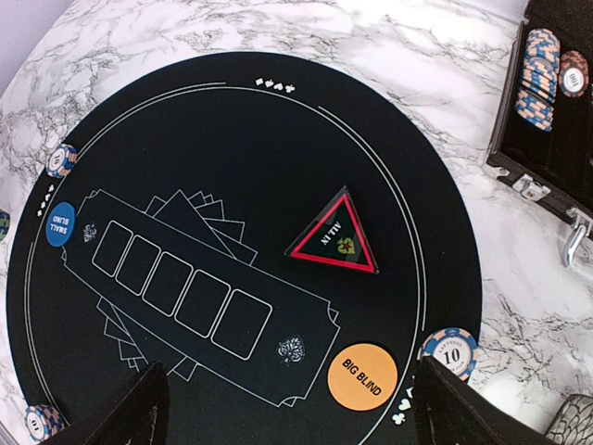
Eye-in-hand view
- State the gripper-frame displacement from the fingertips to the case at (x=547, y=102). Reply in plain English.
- 23.5 centimetres to the right, 9.2 centimetres up and 17.4 centimetres forward in the gripper frame.
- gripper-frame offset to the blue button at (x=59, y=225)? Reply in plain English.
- Measured from the fingertips in gripper coordinates, the blue button at (x=59, y=225) lies 24.2 centimetres to the left, 3.9 centimetres down and 18.7 centimetres forward.
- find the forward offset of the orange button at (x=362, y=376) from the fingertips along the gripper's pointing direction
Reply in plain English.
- About 7.1 centimetres, forward only.
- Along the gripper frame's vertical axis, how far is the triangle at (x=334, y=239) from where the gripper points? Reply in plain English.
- The gripper's vertical error to the triangle at (x=334, y=239), expressed in its own frame, is 2.5 centimetres down.
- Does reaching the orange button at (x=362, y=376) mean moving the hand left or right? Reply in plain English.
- Right, as far as I can tell.
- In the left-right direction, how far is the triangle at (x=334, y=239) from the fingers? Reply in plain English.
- Roughly 3.2 centimetres to the right for the triangle at (x=334, y=239).
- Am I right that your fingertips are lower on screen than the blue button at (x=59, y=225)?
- Yes.
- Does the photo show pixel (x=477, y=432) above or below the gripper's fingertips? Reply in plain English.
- In the photo, pixel (x=477, y=432) is below the gripper's fingertips.
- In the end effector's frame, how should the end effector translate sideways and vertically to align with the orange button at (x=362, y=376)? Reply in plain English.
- In the gripper's frame, pointing the fingers straight at the orange button at (x=362, y=376) calls for a shift of 5.0 centimetres to the right and 9.7 centimetres down.
